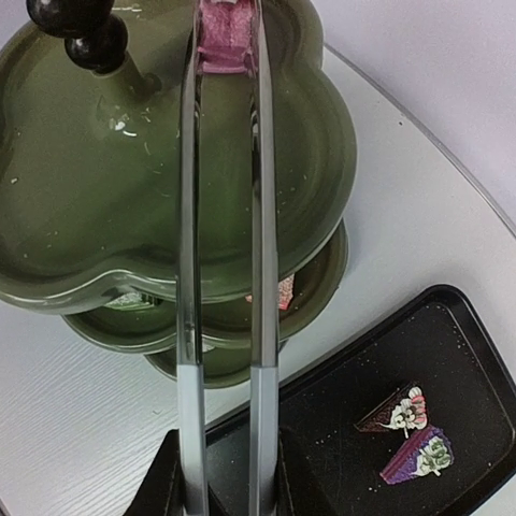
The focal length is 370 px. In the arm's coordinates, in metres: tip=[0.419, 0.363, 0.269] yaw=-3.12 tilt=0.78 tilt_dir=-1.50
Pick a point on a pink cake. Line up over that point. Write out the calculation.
Pink cake: at (225, 30)
Going straight down, the gripper lands at: (245, 396)
Gap right in the picture: about 0.002 m
Gap up in the picture: about 0.117 m
Picture right, in the arm's axes = (cos(yaw), sin(yaw)) = (cos(-3.12), sin(-3.12)) = (-1.000, -0.022)
Picture up, in the arm's axes = (-sin(yaw), cos(yaw)) = (0.022, -1.000)
Move = gap right * picture right + gap up * picture up = 0.002 * (-1.000, -0.022) + 0.117 * (0.022, -1.000) = (0.001, -0.117) m
New position = tip + move = (0.419, 0.363) + (0.001, -0.117) = (0.420, 0.246) m
Distance to move = sqrt(0.001^2 + (-0.117)^2) = 0.117 m
Lined up before the move (within 0.02 m)? 0.117 >= 0.02, so no
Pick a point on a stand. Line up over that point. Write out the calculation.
Stand: at (57, 183)
Going straight down, the gripper lands at: (245, 396)
Gap right in the picture: about -0.078 m
Gap up in the picture: about 0.101 m
Picture right, in the arm's axes = (cos(yaw), sin(yaw)) = (cos(-3.12), sin(-3.12)) = (-1.000, -0.022)
Picture up, in the arm's axes = (-sin(yaw), cos(yaw)) = (0.022, -1.000)
Move = gap right * picture right + gap up * picture up = -0.078 * (-1.000, -0.022) + 0.101 * (0.022, -1.000) = (0.080, -0.099) m
New position = tip + move = (0.419, 0.363) + (0.080, -0.099) = (0.499, 0.264) m
Distance to move = sqrt(0.080^2 + (-0.099)^2) = 0.127 m
Lined up before the move (within 0.02 m)? 0.127 >= 0.02, so no
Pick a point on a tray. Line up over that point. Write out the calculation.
Tray: at (483, 355)
Going straight down, the gripper lands at: (245, 396)
Gap right in the picture: about 0.262 m
Gap up in the picture: about 0.020 m
Picture right, in the arm's axes = (cos(yaw), sin(yaw)) = (cos(-3.12), sin(-3.12)) = (-1.000, -0.022)
Picture up, in the arm's axes = (-sin(yaw), cos(yaw)) = (0.022, -1.000)
Move = gap right * picture right + gap up * picture up = 0.262 * (-1.000, -0.022) + 0.020 * (0.022, -1.000) = (-0.262, -0.026) m
New position = tip + move = (0.419, 0.363) + (-0.262, -0.026) = (0.157, 0.337) m
Distance to move = sqrt((-0.262)^2 + (-0.026)^2) = 0.263 m
Lined up before the move (within 0.02 m)? 0.263 >= 0.02, so no
